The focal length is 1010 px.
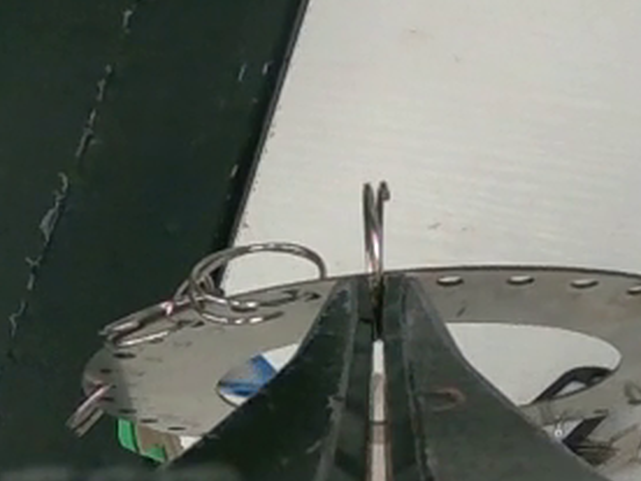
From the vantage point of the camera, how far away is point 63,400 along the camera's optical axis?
1.162ft

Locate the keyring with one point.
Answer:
(542,284)

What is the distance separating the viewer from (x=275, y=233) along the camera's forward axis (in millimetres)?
364

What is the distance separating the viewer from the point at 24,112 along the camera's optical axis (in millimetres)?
397

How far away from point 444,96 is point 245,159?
0.258 feet

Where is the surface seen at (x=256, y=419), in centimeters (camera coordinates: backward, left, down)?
(-9.4, 0.6, 1.6)

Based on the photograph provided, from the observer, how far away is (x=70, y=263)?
372 millimetres

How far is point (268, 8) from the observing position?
1.308ft

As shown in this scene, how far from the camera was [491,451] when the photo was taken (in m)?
0.085

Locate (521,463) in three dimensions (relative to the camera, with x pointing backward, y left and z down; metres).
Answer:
(-0.081, -0.016, 0.018)

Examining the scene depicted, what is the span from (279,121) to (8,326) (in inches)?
4.82

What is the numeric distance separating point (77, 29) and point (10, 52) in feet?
0.093

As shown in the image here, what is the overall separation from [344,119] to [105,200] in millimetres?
94

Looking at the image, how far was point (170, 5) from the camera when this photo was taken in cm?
40.5

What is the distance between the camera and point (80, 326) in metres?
0.363
